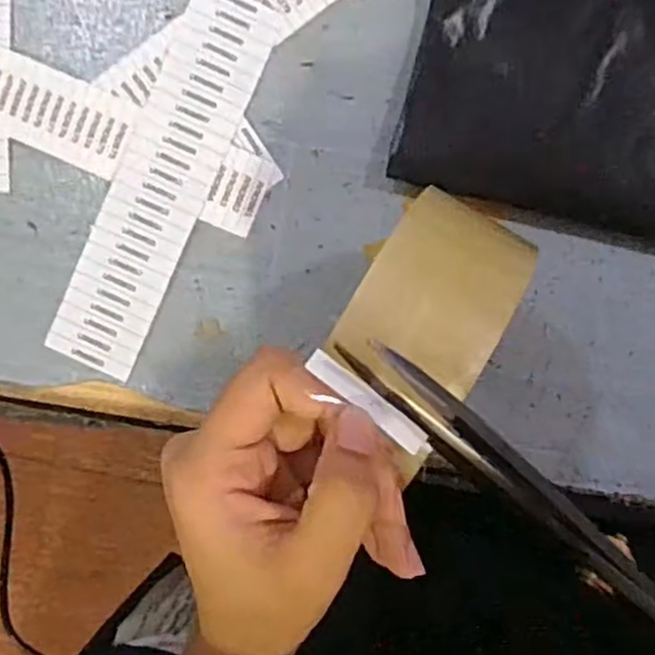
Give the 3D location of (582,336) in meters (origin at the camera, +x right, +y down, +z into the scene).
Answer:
(0.122, 0.005, 0.345)

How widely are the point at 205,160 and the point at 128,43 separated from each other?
65mm

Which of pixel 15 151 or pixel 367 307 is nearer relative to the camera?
pixel 367 307

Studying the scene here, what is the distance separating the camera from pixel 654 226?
34.3 cm

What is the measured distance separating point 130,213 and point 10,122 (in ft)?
0.238

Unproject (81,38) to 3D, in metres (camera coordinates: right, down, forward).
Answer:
(-0.115, -0.134, 0.371)

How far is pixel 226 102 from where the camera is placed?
0.364 m

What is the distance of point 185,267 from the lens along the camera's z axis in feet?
1.186

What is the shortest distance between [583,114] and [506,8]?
5.9 centimetres

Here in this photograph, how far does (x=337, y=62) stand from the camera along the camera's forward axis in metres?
0.361

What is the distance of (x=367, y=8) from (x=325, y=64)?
0.106 ft

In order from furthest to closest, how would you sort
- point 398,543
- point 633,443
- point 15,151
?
1. point 15,151
2. point 633,443
3. point 398,543

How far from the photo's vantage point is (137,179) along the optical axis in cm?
36.6

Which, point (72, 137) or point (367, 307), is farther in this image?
point (72, 137)

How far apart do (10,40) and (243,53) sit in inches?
4.38

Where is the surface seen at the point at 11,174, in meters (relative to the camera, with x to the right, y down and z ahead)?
(-0.151, -0.072, 0.373)

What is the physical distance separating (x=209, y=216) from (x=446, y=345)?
0.169 m

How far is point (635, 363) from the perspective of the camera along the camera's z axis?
1.121 feet

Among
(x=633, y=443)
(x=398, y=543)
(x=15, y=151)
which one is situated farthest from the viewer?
(x=15, y=151)

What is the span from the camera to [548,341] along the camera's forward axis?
345 millimetres

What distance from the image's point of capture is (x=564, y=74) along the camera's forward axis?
33.8 cm

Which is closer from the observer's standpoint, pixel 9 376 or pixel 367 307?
pixel 367 307

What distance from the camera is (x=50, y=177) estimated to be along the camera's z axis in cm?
37.0
